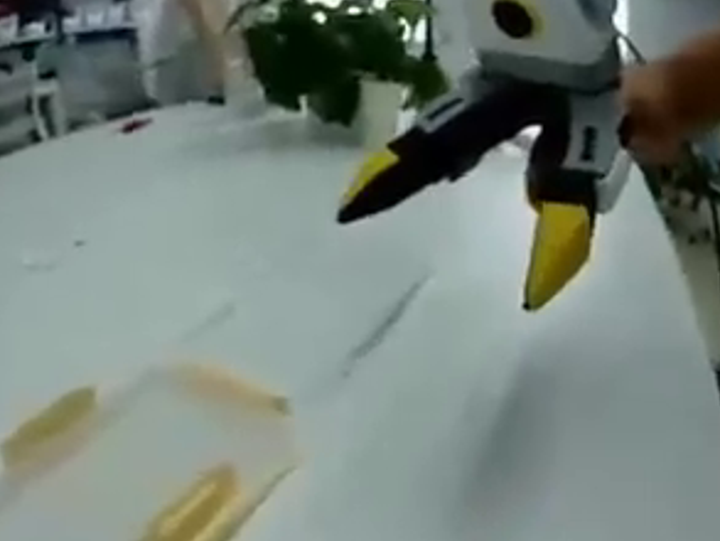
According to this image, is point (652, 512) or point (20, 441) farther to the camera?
point (652, 512)

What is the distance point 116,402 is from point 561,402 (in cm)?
27.7

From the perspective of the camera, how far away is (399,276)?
447 millimetres

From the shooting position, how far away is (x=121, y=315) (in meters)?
0.354

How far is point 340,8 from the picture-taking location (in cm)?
82.5

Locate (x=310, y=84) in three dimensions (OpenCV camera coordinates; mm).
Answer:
(-67, -313, 840)

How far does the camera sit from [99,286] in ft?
1.286

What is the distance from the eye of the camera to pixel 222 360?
0.318 meters

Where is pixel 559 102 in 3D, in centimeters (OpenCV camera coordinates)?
(11.7, -9.8, 27.2)

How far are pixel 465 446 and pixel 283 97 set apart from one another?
753 millimetres

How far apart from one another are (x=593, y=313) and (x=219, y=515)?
0.361 m

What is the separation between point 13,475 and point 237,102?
984 millimetres

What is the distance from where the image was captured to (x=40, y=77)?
2.481 metres

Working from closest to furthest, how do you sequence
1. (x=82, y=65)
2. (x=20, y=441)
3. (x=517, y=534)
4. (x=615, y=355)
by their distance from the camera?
1. (x=20, y=441)
2. (x=517, y=534)
3. (x=615, y=355)
4. (x=82, y=65)

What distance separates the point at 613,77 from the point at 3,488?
0.387 meters

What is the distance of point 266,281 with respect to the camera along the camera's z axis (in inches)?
16.46

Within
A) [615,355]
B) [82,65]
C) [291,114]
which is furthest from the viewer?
[82,65]

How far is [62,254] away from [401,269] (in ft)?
1.049

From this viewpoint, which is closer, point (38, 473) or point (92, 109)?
point (38, 473)

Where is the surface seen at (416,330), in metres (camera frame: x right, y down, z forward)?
(0.041, 0.042, 0.372)

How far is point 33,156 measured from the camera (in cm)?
86.9

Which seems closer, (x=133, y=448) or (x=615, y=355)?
(x=133, y=448)

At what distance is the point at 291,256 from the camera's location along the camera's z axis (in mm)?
461
